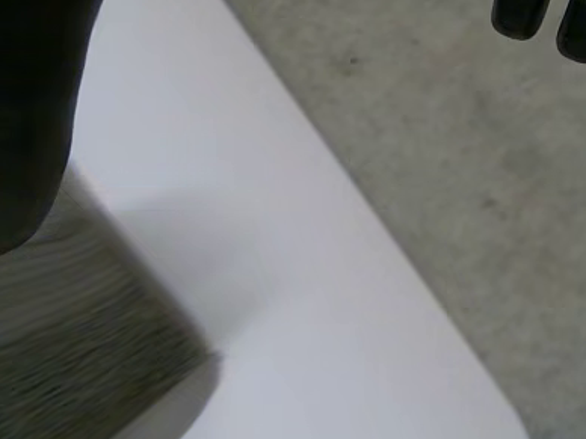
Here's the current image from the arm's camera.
Report the depth value at pixel 191,97. Use cm. Format: JSON -> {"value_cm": 49.3}
Work out how far pixel 366,74 is from pixel 352,205. Use cm. Format: JSON -> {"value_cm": 13.6}
Not the pixel distance, the real one: how far is pixel 446,162 from pixel 191,97 (cm)? Format: JSON -> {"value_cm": 26.2}
Find the distance between pixel 550,306 and pixel 517,221. Use cm. Format: JSON -> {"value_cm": 9.5}
